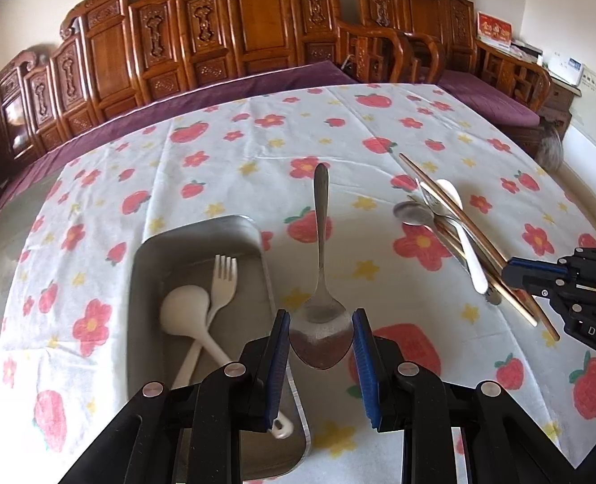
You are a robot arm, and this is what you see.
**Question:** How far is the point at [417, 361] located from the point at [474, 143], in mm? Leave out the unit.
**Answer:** 419

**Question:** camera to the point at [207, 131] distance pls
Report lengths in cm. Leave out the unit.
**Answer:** 47.0

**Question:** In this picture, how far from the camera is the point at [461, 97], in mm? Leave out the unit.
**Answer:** 751

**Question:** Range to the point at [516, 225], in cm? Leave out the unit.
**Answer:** 28.3

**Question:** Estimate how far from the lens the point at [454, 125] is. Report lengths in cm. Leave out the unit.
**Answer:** 45.1

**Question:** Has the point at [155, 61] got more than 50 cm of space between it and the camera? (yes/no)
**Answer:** Yes.

